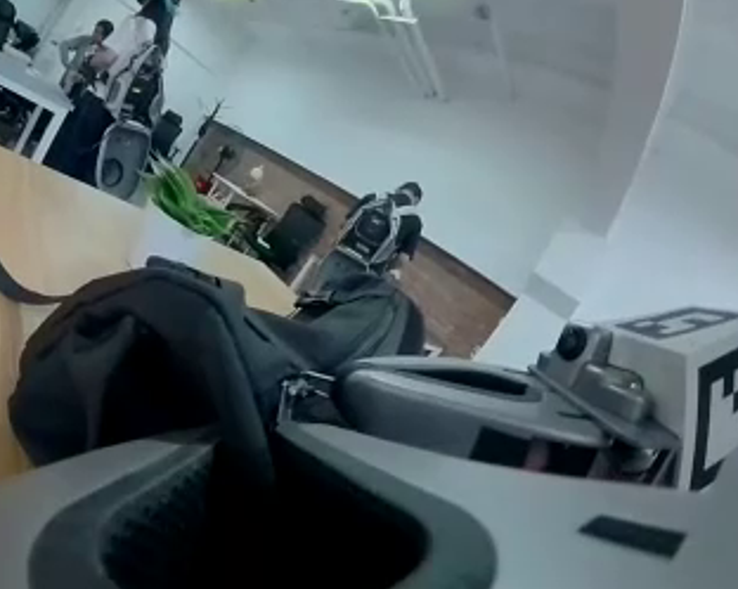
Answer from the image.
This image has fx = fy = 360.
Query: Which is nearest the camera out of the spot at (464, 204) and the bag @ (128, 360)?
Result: The bag @ (128, 360).
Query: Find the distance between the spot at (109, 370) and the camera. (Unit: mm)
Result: 98 mm.
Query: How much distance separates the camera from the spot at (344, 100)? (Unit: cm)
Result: 396.2 cm.
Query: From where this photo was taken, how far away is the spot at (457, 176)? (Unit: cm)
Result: 343.0 cm.
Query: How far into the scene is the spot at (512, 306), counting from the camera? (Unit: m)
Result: 3.122 m.
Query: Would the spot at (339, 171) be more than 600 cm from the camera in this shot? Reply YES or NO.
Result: NO.
